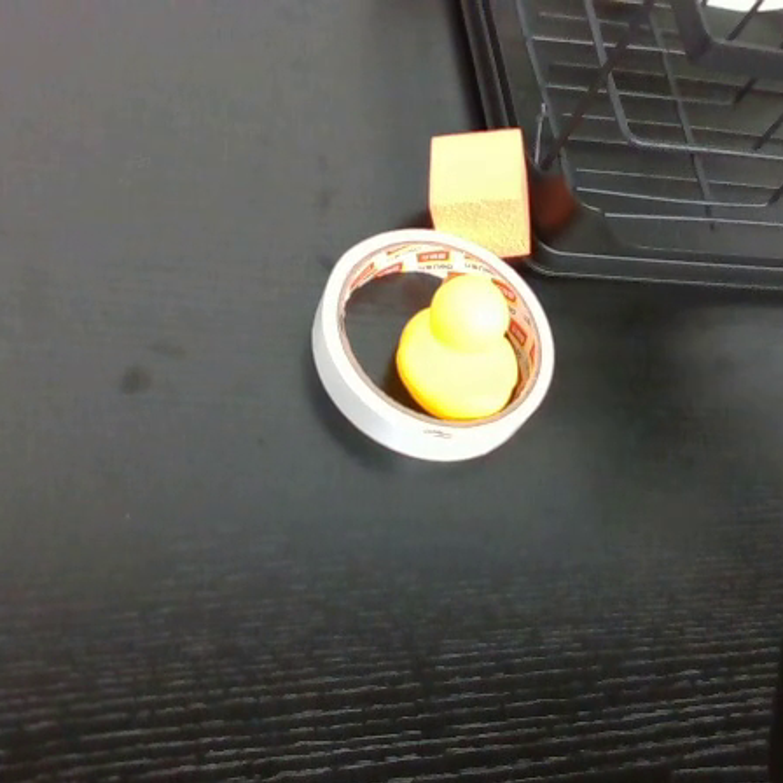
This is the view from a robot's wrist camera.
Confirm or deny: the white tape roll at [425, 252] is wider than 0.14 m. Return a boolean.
false
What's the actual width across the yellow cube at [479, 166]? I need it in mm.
40
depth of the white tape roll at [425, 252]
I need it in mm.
438
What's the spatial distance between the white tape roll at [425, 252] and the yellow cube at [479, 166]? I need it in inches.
1.6
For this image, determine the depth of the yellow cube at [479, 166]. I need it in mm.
434
